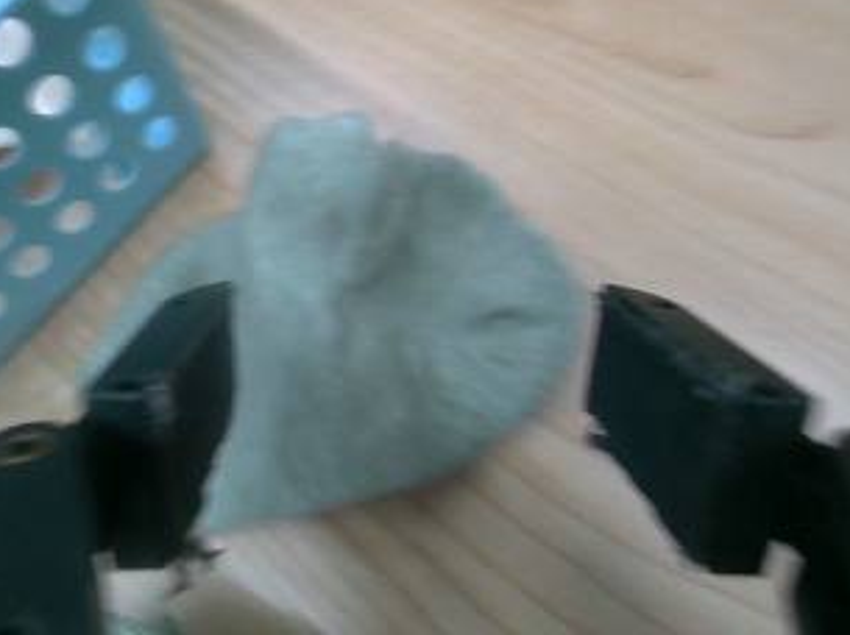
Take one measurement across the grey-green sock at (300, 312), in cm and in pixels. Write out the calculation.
True size ≈ 9.3 cm
Edges: (210, 222), (456, 468)
Apparent size = √((456 − 210)² + (468 − 222)²) = 348 px
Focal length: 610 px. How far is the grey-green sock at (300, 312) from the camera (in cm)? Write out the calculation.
Depth = focal length × true size ÷ apparent size = 610 × 9.3 ÷ 348 = 16.3 cm
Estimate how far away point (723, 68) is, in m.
0.17
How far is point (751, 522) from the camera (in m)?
0.07
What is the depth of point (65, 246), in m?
0.15
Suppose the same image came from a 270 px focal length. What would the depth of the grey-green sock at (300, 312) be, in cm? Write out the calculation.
Depth = focal length × true size ÷ apparent size = 270 × 9.3 ÷ 348 = 7.2 cm
